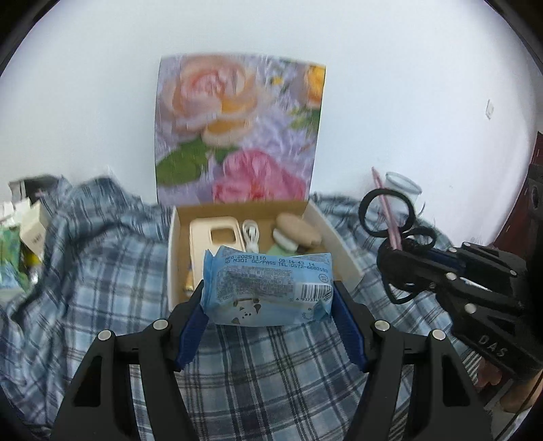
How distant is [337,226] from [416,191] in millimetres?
232

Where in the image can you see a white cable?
(250, 234)

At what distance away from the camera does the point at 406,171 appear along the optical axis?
533 mm

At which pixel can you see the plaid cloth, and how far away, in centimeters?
[102,271], 21.5 centimeters

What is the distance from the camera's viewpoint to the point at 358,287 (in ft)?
0.917

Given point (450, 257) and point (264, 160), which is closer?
point (450, 257)

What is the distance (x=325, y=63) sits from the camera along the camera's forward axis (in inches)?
12.17

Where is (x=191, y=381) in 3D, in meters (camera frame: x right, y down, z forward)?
(-0.080, 0.151, 0.154)

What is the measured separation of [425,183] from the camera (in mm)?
585

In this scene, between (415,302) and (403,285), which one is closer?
(403,285)

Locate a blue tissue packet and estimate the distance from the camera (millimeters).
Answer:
(268, 285), 96 millimeters

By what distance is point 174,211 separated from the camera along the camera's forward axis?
11.36 inches

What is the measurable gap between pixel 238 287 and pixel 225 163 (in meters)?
0.296

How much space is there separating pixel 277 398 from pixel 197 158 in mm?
365

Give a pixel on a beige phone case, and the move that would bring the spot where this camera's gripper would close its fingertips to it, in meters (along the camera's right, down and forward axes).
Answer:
(212, 241), offset (-0.083, -0.018, 0.152)

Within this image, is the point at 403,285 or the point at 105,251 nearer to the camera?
the point at 403,285

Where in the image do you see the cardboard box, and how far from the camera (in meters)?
(343,244), 0.294 meters

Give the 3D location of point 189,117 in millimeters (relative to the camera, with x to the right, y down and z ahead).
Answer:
(-139, -187, 295)

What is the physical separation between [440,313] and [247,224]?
0.362 meters

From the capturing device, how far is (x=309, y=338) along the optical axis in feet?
0.714

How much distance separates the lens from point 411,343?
0.062 meters

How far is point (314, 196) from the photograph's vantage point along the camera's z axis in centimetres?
43.6
